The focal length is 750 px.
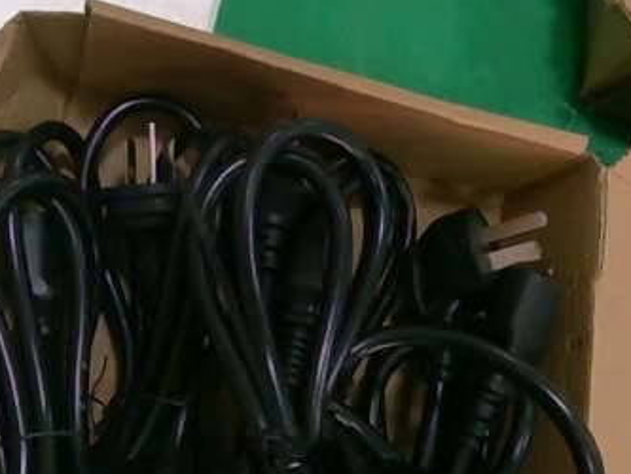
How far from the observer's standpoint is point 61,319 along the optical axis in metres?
0.222

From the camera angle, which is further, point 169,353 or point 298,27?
point 298,27

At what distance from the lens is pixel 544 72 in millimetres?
341

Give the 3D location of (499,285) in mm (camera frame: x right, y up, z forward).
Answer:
(59, -15, 257)

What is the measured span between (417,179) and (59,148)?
136mm

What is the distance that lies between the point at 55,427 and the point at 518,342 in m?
0.143

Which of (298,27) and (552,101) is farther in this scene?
(552,101)

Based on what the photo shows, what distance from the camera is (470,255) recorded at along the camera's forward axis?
0.863 ft

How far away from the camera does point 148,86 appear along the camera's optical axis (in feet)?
0.828

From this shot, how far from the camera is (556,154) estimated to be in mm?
271

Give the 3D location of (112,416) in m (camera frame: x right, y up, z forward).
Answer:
(-0.065, -0.057, 0.234)

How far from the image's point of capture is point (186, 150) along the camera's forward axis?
0.839ft

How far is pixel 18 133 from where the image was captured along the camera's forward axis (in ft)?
0.769

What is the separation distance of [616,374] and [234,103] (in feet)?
0.506

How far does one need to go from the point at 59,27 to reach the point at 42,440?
0.129 m

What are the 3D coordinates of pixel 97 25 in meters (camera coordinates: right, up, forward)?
(-0.068, 0.066, 0.223)

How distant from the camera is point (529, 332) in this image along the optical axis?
0.248 meters

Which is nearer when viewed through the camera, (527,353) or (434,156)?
(527,353)

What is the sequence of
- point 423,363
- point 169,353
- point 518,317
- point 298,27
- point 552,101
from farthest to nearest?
point 552,101
point 298,27
point 423,363
point 518,317
point 169,353

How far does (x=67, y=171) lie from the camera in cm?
25.3

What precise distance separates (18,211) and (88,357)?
50 mm

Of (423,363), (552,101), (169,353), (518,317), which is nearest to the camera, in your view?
(169,353)

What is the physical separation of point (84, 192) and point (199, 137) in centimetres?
4.5
